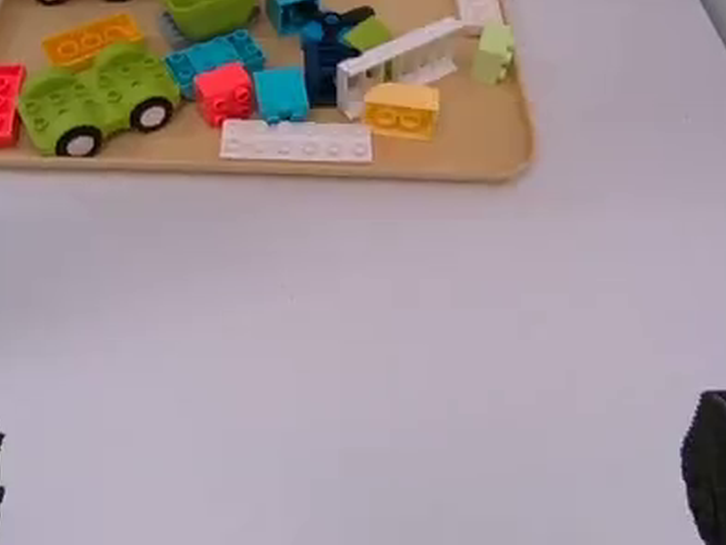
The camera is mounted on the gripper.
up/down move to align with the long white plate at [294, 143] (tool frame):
11 centimeters down
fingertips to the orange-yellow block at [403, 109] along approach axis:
37 centimeters
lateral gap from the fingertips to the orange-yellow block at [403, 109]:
4 centimeters to the right
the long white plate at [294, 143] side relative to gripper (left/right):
Left
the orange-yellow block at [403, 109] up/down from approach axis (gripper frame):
10 centimeters down
